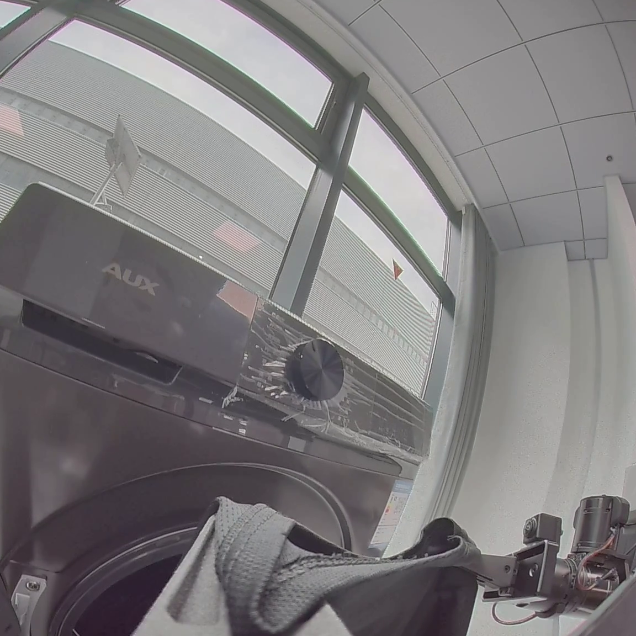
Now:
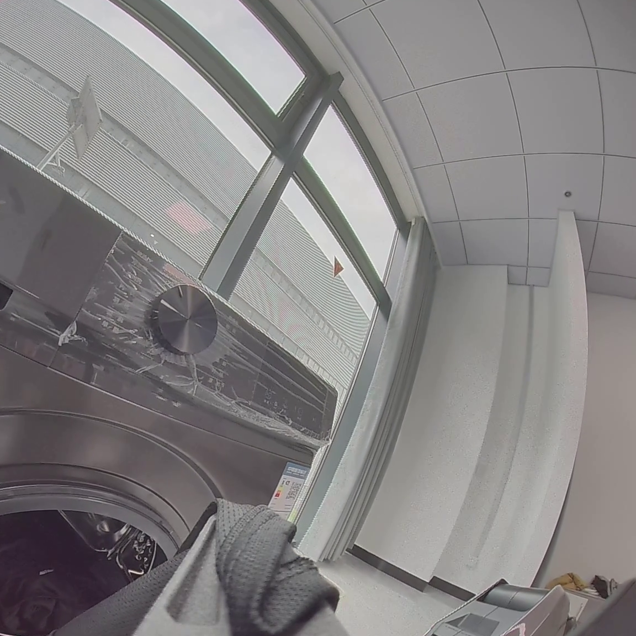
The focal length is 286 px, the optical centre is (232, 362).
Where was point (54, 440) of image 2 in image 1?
[214, 488]
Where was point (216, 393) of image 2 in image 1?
[344, 429]
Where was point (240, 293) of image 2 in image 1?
[310, 312]
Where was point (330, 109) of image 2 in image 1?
[364, 112]
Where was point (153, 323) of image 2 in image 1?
[295, 377]
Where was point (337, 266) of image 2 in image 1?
[396, 270]
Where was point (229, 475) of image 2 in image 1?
[351, 500]
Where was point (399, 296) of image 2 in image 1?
[461, 290]
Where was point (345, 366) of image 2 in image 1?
[417, 371]
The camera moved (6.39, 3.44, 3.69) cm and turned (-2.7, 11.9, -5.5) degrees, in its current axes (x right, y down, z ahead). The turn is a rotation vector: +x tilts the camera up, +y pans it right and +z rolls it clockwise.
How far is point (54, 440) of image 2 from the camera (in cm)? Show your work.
In image 1: (214, 488)
Lens distortion: too large to triangulate
Estimated depth ~ 19.7 cm
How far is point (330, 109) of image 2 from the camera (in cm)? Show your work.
In image 1: (364, 112)
Lens distortion: too large to triangulate
Estimated depth ~ 141.0 cm
